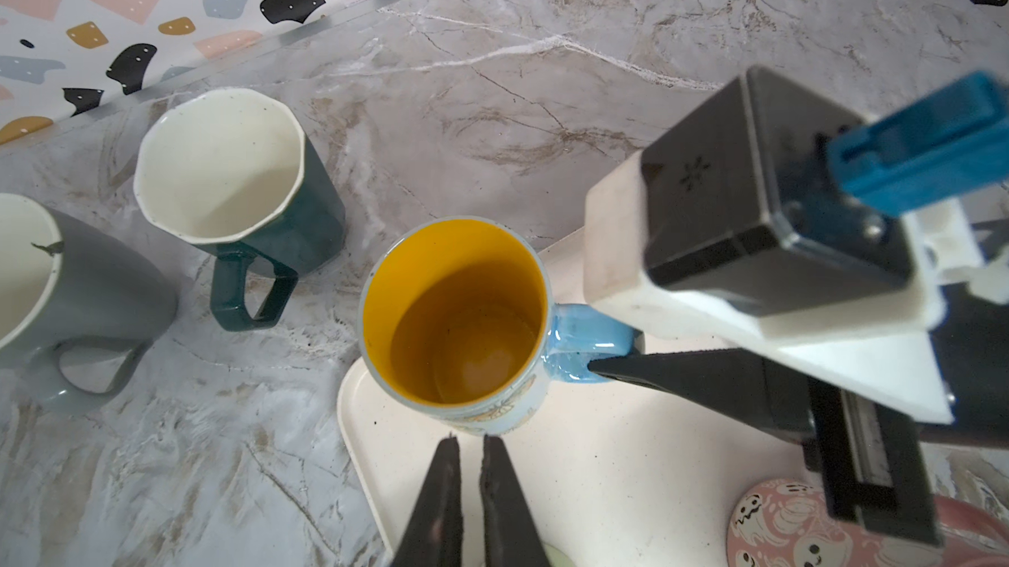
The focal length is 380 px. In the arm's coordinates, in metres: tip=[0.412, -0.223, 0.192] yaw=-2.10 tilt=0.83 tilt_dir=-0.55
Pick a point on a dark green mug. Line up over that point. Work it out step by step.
Dark green mug: pixel (234, 187)
Where the gripper would land: (464, 423)
Gap right in the image ≈ -0.151 m
Gap up in the image ≈ 0.137 m
Image right, in the arm's axes = (cos(yaw), sin(yaw)) = (cos(-2.10), sin(-2.10)) = (-0.505, -0.863)
Image up, in the arm's axes = (-sin(yaw), cos(yaw)) = (0.863, -0.505)
Move = gap right × image right + gap up × image up = -0.151 × (-0.505, -0.863) + 0.137 × (0.863, -0.505) = (0.194, 0.061) m
Target = tip + move = (0.412, -0.223) + (0.194, 0.061) = (0.606, -0.162) m
Length of the move = √(0.194² + 0.061²) = 0.203 m
Lined up to begin with (within 0.02 m)? 0.203 ≥ 0.02, so no
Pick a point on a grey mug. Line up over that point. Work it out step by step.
Grey mug: pixel (69, 306)
Where the gripper would land: (464, 423)
Gap right in the image ≈ -0.200 m
Gap up in the image ≈ 0.057 m
Image right, in the arm's axes = (cos(yaw), sin(yaw)) = (cos(-2.10), sin(-2.10)) = (-0.505, -0.863)
Image up, in the arm's axes = (-sin(yaw), cos(yaw)) = (0.863, -0.505)
Move = gap right × image right + gap up × image up = -0.200 × (-0.505, -0.863) + 0.057 × (0.863, -0.505) = (0.150, 0.144) m
Target = tip + move = (0.412, -0.223) + (0.150, 0.144) = (0.562, -0.079) m
Length of the move = √(0.150² + 0.144²) = 0.208 m
Lined up to begin with (within 0.02 m)? 0.208 ≥ 0.02, so no
